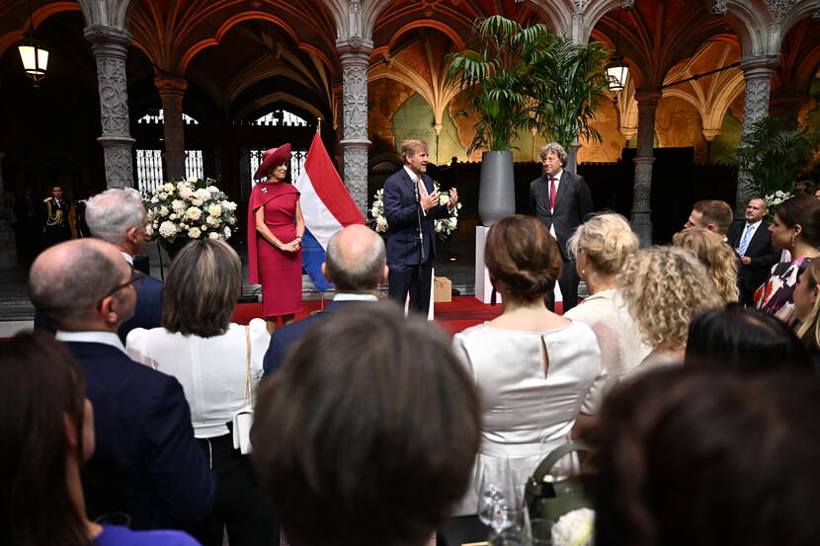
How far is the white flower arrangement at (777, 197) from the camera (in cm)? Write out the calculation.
Edge pixels: (767, 206), (793, 194)
Physical size: about 36.6 cm
Size in the image = sqrt((793 - 767)^2 + (206 - 194)^2) = 29 px
Focal length: about 530 px
Distance = focal length * physical size / size in the image = 530 * 36.6 / 29 = 668.9 cm
